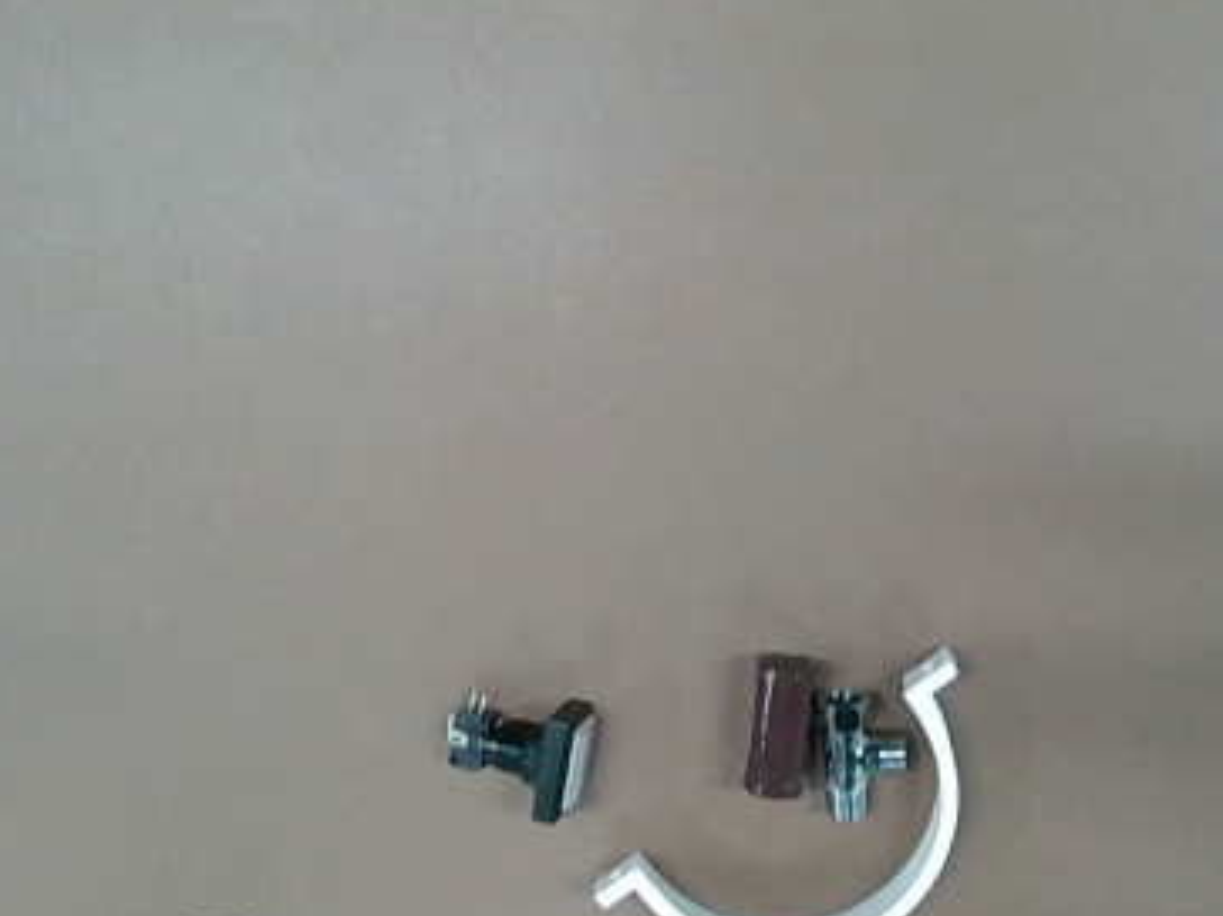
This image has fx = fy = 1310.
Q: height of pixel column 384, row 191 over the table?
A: 0.0 centimeters.
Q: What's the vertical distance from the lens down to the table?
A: 58.2 centimeters.
